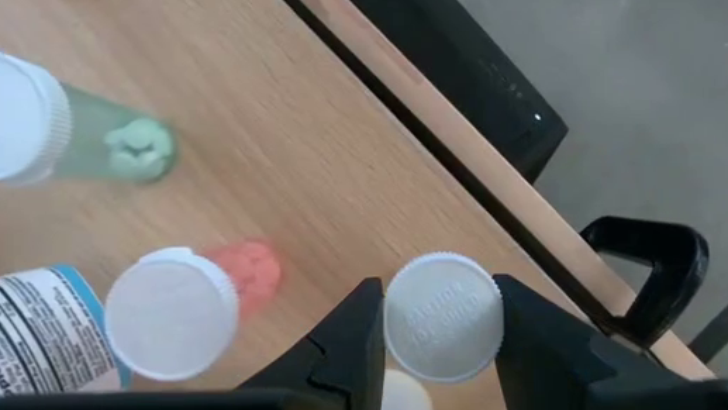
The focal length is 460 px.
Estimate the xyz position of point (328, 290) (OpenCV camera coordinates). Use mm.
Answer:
(-12, 29, 155)

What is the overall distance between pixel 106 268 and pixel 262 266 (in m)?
0.054

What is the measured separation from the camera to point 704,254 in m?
0.248

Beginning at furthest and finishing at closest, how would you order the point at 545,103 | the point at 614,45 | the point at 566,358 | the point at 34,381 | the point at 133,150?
the point at 614,45 > the point at 545,103 > the point at 133,150 > the point at 34,381 > the point at 566,358

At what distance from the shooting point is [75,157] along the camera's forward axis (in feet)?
0.355

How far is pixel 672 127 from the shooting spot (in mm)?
1101

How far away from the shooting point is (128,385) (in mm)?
157

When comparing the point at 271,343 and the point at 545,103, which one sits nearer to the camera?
the point at 271,343

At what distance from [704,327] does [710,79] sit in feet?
2.096

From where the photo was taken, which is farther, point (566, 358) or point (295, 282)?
point (295, 282)

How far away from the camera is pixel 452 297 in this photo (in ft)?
0.302

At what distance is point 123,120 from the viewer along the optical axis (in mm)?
133

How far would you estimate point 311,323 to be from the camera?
156mm

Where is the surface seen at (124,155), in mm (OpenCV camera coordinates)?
(-68, -14, 135)

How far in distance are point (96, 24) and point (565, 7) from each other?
1195mm

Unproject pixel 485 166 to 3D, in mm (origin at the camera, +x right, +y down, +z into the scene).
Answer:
(80, -25, 295)

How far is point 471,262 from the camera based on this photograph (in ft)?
0.304

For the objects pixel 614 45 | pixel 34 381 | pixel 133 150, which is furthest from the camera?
pixel 614 45

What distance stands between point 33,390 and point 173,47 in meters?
0.107

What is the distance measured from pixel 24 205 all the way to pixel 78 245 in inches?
0.86

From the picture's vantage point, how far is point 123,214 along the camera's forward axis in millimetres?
157

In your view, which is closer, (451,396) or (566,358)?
(566,358)

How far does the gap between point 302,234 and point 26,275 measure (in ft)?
0.262
